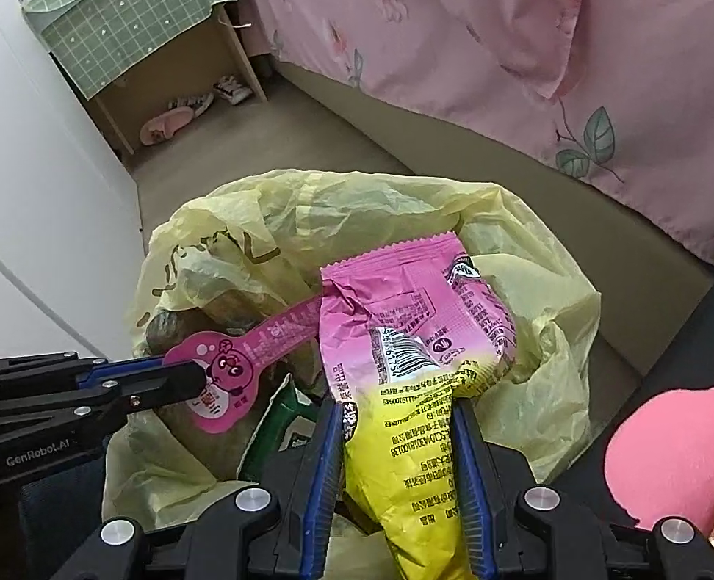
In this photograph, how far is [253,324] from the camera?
0.26 metres

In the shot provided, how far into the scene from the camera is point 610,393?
53.8 centimetres

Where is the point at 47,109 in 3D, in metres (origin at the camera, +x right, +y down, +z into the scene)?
(-0.814, -0.467, 0.911)

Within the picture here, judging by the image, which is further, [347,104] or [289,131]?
[289,131]

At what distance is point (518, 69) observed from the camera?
372 mm

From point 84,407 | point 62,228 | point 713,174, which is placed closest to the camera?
point 84,407

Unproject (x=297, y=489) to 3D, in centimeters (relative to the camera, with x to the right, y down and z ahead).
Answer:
(-1.3, 4.0, 8.4)

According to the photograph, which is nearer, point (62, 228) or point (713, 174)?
point (713, 174)

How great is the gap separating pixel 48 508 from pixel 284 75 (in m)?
1.54

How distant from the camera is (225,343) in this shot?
0.22 meters

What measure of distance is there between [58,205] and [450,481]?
3.111 feet

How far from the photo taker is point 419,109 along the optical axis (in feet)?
2.38

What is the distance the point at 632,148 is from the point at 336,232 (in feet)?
1.03

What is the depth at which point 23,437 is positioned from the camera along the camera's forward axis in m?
0.11

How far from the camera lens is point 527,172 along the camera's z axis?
0.55 m

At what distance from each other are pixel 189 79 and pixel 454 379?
1837mm

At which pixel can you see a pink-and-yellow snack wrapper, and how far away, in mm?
[416,388], 119 mm

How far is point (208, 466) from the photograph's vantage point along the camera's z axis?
23.0 cm
